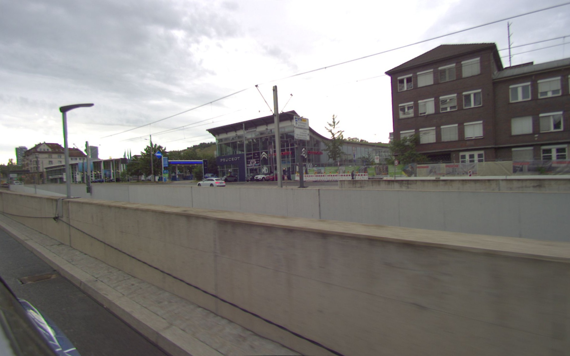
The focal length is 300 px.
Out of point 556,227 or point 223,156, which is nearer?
point 556,227

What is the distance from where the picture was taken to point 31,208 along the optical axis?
8625mm

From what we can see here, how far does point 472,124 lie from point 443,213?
33.8 m

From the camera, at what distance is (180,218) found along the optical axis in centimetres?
2109

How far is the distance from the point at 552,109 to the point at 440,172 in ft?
42.7

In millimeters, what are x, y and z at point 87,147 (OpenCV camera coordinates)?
(-30719, -4514, 47117)

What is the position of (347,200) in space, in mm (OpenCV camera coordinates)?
(2772, 962, 12293)

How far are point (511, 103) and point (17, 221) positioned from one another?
45550mm

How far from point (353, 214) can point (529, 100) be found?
3548cm

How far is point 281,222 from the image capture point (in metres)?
14.7

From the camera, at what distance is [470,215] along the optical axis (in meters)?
9.45

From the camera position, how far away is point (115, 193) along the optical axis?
28.8 m

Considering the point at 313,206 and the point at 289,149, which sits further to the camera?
the point at 289,149

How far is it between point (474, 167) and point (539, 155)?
6986 millimetres

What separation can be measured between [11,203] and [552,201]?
17.6 meters

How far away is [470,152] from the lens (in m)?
37.4

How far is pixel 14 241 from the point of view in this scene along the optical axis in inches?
299

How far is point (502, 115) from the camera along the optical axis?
3588cm

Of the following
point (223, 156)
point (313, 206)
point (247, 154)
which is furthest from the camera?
point (223, 156)

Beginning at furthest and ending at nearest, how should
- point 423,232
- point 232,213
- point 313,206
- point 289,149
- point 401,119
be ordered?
point 289,149 → point 401,119 → point 232,213 → point 313,206 → point 423,232

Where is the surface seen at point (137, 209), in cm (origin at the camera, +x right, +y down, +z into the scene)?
(-1236, 273, 2563)

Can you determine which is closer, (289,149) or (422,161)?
(422,161)

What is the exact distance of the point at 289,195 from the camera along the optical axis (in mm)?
14321
